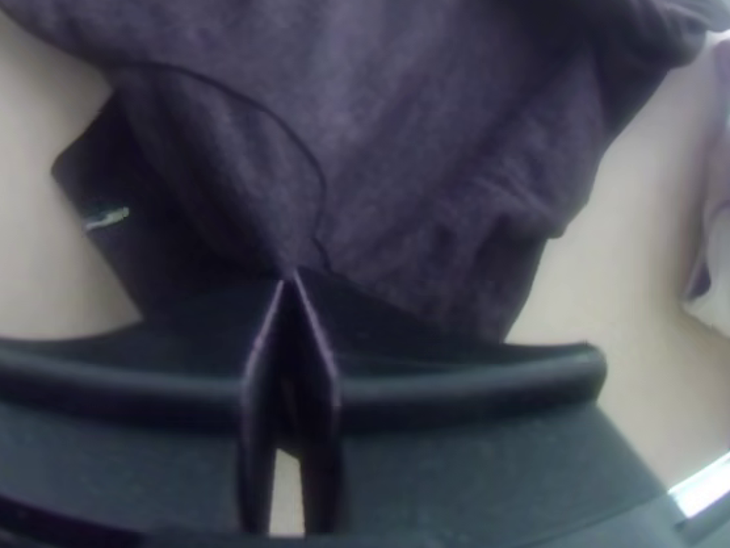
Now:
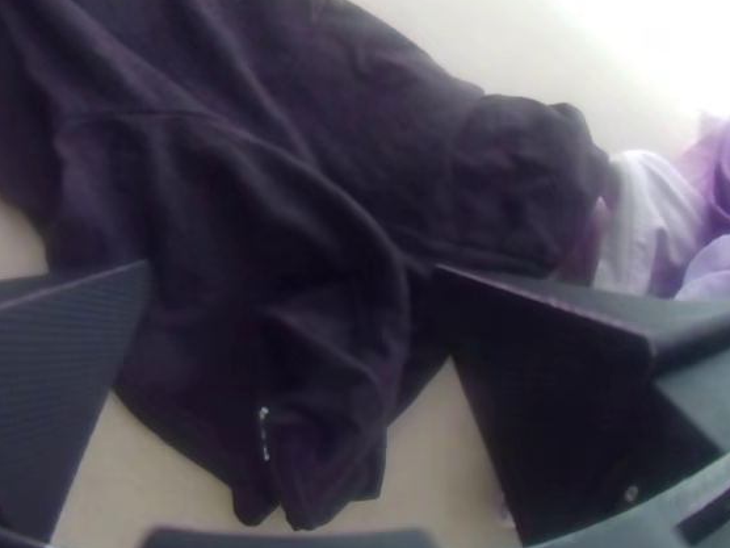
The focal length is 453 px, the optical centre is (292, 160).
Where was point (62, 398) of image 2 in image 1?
on the gripper
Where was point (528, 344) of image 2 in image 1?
on the gripper
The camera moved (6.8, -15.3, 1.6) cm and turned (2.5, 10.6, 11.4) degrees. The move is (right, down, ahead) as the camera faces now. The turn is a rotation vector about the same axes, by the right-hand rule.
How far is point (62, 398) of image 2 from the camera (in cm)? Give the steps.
Match in image 1: it moves with the camera, so can't triangulate
Depth by eye ≈ 6.2 cm
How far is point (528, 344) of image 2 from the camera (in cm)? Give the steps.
Match in image 1: it moves with the camera, so can't triangulate
Depth by eye ≈ 6.3 cm
